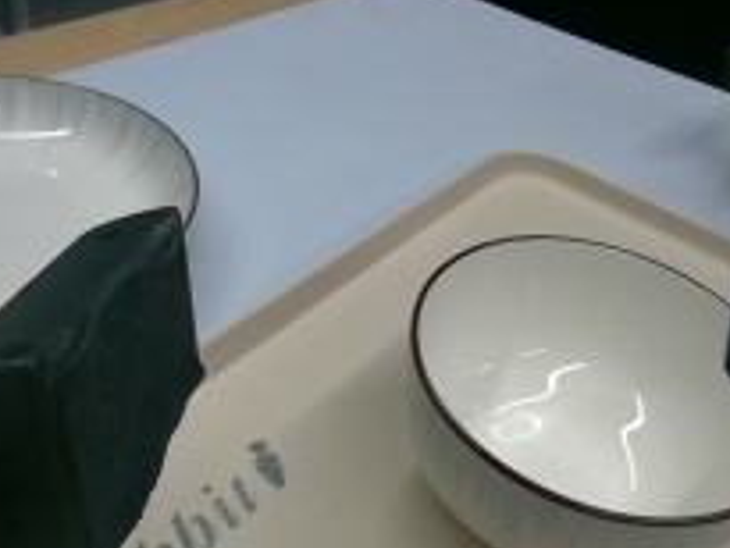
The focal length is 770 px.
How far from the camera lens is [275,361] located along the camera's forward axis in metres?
0.287

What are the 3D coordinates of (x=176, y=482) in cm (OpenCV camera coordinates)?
(-5.8, 6.4, 24.0)

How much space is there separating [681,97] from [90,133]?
1.342ft

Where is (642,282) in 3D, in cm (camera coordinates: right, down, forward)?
(9.6, 0.3, 26.2)

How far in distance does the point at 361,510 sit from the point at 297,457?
2.9 centimetres

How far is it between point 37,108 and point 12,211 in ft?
0.196

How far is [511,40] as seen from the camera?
602 millimetres

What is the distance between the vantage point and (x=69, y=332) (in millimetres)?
74

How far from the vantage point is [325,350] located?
295mm

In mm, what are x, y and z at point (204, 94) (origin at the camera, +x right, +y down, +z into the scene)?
(-93, -105, 460)

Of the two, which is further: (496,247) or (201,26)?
(201,26)

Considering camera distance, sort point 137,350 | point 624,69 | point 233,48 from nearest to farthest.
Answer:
point 137,350 → point 233,48 → point 624,69

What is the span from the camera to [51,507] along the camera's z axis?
7.4 centimetres

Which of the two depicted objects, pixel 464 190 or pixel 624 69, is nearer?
pixel 464 190

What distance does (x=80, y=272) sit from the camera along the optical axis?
0.282 feet

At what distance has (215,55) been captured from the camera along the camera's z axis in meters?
0.507

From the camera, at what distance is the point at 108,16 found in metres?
0.588

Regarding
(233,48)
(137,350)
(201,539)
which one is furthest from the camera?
(233,48)

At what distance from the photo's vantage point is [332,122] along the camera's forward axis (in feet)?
1.485

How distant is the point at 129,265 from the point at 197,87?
400 millimetres

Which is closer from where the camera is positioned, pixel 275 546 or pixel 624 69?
pixel 275 546

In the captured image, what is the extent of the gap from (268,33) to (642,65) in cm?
28.7

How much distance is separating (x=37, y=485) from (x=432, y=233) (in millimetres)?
305
